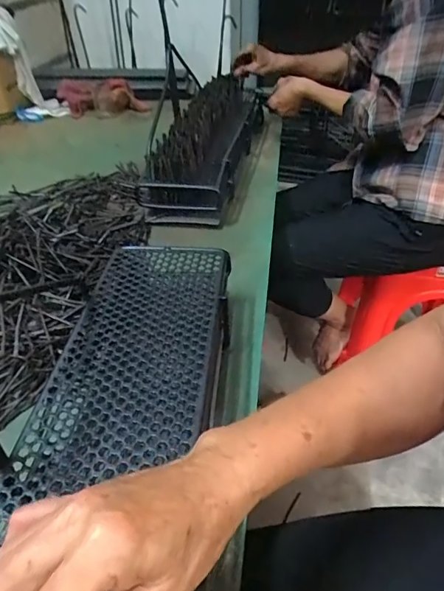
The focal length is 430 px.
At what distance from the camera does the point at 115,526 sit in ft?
0.603

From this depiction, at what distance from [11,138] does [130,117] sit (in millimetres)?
356

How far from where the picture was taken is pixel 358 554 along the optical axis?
0.389 metres

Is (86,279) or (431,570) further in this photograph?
(86,279)

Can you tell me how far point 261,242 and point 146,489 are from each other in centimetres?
54.8

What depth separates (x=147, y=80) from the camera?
53.08 inches

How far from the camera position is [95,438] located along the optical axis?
0.339m

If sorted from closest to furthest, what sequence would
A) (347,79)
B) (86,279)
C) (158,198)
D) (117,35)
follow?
1. (86,279)
2. (158,198)
3. (347,79)
4. (117,35)

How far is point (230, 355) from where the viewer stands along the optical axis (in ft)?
1.716

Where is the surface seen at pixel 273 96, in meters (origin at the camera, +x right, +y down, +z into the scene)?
(0.119, -0.455, 0.988)

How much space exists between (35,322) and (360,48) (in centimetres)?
102.1

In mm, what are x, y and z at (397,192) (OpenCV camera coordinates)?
(334, -196, 828)

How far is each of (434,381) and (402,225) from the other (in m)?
0.584

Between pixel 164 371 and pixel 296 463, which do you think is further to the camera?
pixel 164 371

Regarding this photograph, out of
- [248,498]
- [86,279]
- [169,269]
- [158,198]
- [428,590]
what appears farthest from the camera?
[158,198]

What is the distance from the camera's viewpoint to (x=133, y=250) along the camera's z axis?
546 millimetres

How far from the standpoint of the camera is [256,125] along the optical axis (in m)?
1.140

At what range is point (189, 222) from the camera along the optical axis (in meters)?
0.761

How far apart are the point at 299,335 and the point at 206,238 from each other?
0.859 metres

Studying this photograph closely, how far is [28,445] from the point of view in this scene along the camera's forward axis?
1.097ft

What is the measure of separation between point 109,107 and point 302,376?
1011mm

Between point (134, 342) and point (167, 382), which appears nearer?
point (167, 382)

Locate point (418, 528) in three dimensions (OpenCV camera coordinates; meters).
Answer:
(0.186, 0.221, 0.410)
